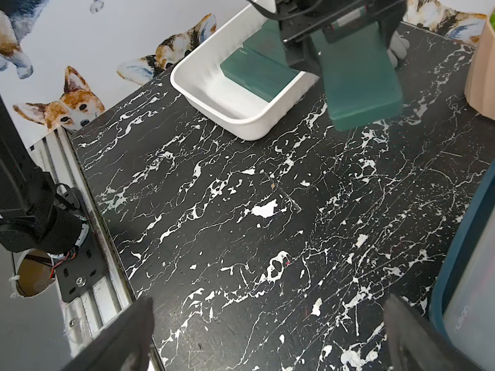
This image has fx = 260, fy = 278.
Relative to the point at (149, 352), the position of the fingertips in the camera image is higher.
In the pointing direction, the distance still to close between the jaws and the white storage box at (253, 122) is 0.340 meters.
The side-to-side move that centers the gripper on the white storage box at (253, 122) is 0.030 meters left.
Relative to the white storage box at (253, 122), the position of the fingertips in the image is lower.
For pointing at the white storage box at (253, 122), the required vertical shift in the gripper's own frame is down.
